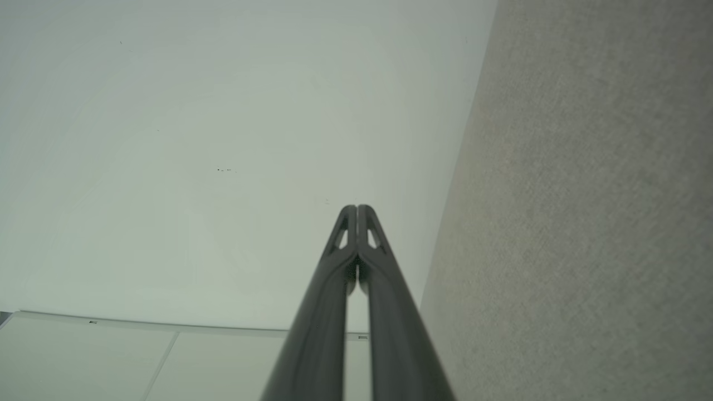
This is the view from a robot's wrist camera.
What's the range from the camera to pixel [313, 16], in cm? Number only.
47.2
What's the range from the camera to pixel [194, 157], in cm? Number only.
58.8
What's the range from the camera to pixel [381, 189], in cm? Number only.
62.6
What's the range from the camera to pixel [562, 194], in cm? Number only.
17.2
